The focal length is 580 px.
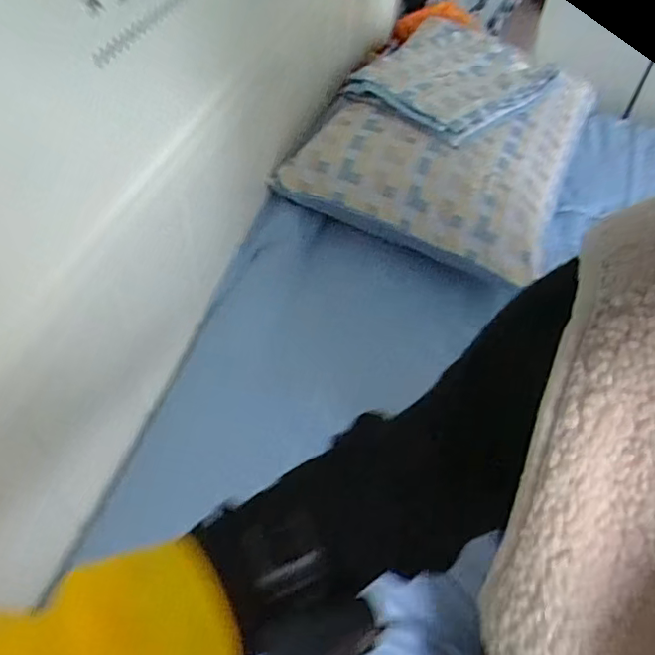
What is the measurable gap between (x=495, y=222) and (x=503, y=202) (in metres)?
0.043

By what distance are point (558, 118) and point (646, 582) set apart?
1007 mm

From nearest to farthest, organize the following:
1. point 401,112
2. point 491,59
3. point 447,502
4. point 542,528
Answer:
point 542,528 < point 447,502 < point 401,112 < point 491,59

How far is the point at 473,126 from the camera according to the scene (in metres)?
0.920

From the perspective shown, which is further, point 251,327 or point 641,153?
point 641,153

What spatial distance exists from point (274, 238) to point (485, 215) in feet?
1.035

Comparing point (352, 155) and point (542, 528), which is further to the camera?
point (352, 155)

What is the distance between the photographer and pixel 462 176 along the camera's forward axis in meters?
0.846

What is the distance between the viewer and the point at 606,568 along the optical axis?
0.205 meters

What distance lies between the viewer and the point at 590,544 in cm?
20.5

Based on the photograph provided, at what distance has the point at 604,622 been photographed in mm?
206

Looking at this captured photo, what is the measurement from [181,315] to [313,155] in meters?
0.331

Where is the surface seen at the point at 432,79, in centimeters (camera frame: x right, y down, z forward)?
(18.0, -42.6, 98.8)

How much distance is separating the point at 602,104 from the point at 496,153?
0.452 metres

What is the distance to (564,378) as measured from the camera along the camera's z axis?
0.679 feet

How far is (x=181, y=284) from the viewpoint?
0.728 metres

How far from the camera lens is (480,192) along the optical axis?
836 mm

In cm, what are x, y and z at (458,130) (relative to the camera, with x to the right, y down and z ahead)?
(20.4, -30.8, 90.0)

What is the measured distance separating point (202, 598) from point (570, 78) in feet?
3.719

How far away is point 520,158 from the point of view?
3.051 feet

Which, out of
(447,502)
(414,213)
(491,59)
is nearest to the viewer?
(447,502)

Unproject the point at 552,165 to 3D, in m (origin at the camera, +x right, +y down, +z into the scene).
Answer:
(0.384, -0.277, 0.982)

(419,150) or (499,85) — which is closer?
(419,150)
